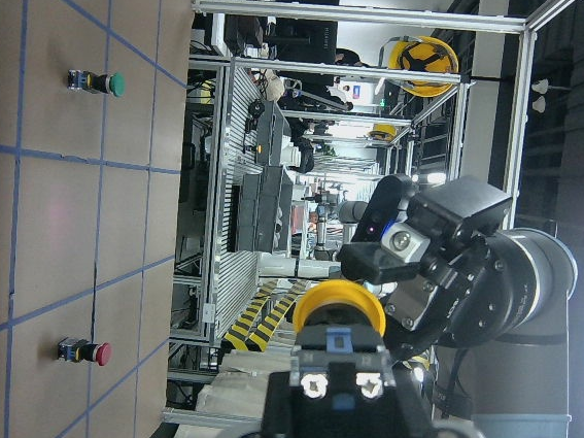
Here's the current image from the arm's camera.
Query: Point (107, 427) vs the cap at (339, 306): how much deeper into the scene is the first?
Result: approximately 0.828 meters
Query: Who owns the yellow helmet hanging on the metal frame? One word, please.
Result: Unknown
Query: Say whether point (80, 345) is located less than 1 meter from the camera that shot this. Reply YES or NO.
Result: YES
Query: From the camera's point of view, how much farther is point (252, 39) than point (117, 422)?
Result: approximately 1.001 meters
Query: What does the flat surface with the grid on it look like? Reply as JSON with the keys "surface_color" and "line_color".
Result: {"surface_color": "brown", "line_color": "blue"}
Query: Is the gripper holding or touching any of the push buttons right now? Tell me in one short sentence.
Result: No, the gripper isn't touching any of the push buttons.
